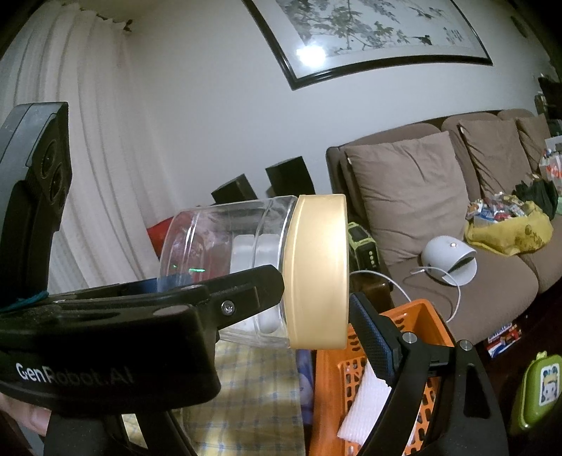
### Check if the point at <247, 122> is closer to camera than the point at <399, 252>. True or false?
false

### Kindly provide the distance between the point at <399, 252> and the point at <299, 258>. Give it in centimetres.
~78.4 cm

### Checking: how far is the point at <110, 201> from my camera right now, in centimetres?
The camera is 71.9 cm from the point at <110, 201>.

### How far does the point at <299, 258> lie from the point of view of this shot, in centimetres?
It's roughly 10.5 cm from the lens.

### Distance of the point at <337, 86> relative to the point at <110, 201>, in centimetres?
About 125.0 cm, straight-line.

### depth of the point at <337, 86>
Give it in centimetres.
Maybe 96.7 cm.

